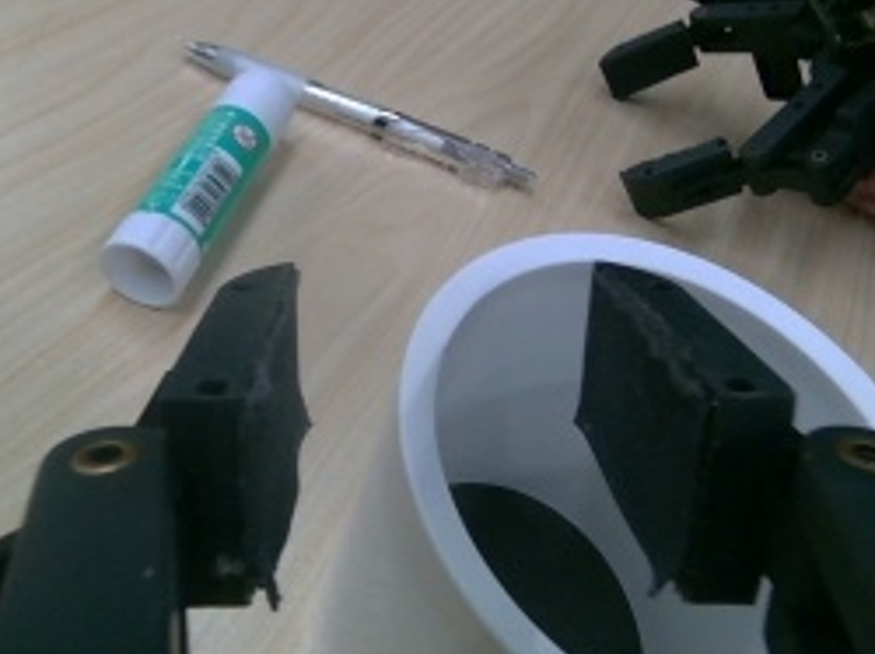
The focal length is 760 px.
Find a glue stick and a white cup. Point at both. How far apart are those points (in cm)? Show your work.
Glue stick: pixel (155, 246), depth ≈ 20.9 cm
White cup: pixel (425, 631), depth ≈ 10.5 cm
Gap in the image plane ≈ 8.8 cm
Depth gap = 20.9 − 10.5 = 10.4 cm
Distance = √(gap in the image plane² + depth gap²) = √(8.8² + 10.4²) = 13.6 cm
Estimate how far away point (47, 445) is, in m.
0.191
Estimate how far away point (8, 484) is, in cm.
18.3
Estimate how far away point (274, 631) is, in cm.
17.4
